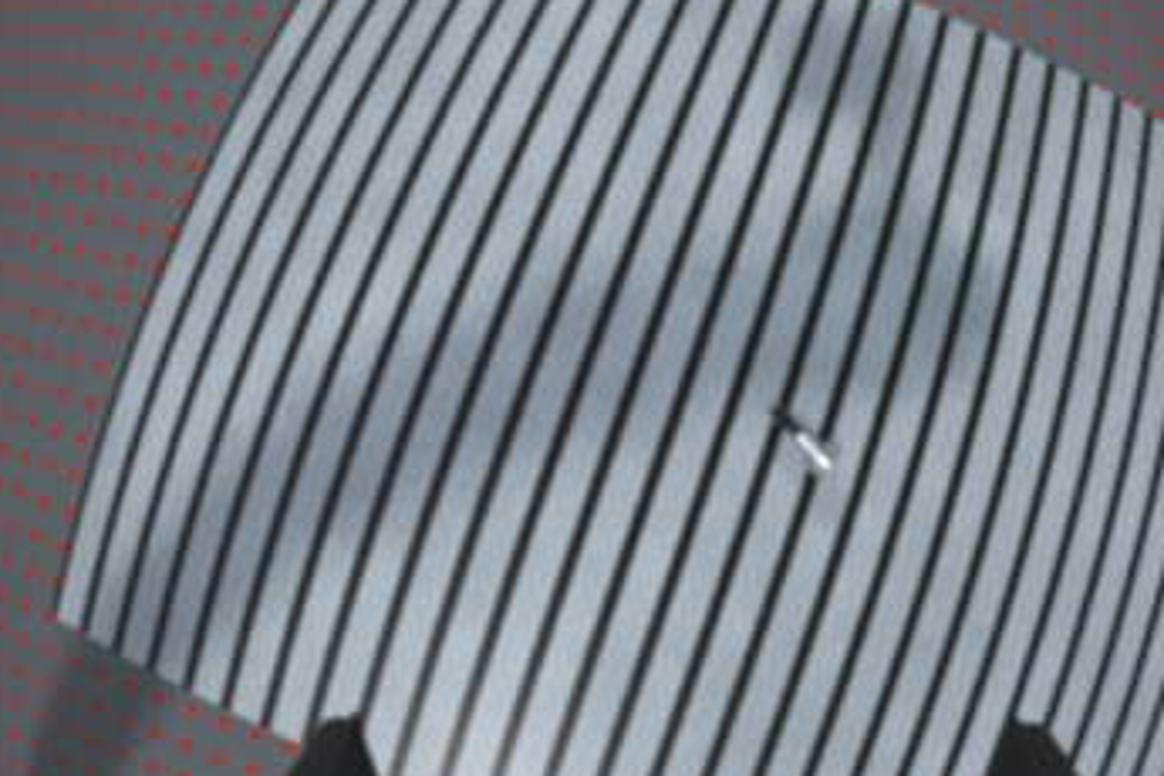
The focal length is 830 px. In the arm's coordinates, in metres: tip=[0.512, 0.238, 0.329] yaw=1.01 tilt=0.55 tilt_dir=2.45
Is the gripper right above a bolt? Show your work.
Bolt: pixel (808, 440)
Spot straight below the gripper: (637, 583)
Error right in the image ≈ 0.070 m
Error up in the image ≈ 0.061 m
Image right, in the arm's axes = (cos(yaw), sin(yaw)) = (cos(1.01), sin(1.01)) = (0.532, 0.847)
Image up, in the arm's axes = (-sin(yaw), cos(yaw)) = (-0.847, 0.532)
Move = error right × image right + error up × image up = 0.070 × (0.532, 0.847) + 0.061 × (-0.847, 0.532) = (-0.014, 0.092) m
Target = tip + move = (0.512, 0.238) + (-0.014, 0.092) = (0.498, 0.330) m
Length of the move = √((-0.014)² + 0.092²) = 0.093 m
Lined up (within 0.02 m)? 0.093 ≥ 0.02, so no
